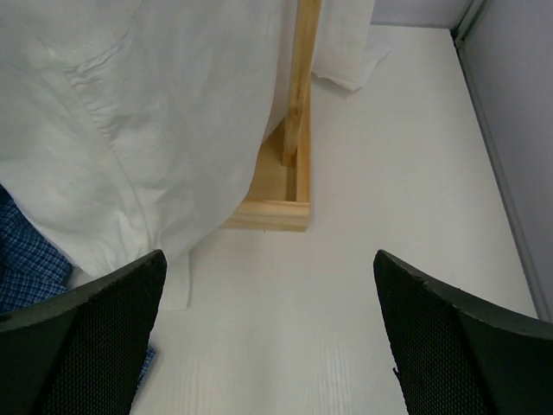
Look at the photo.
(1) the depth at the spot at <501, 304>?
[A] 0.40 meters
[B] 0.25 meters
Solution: A
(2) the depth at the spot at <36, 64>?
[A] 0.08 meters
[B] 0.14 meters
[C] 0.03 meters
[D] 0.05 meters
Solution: B
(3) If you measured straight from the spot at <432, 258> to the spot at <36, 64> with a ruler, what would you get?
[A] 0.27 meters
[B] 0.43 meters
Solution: B
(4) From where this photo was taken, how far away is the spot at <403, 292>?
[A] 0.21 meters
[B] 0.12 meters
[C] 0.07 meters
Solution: B
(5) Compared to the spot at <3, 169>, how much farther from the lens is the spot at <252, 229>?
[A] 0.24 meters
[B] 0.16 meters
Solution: A
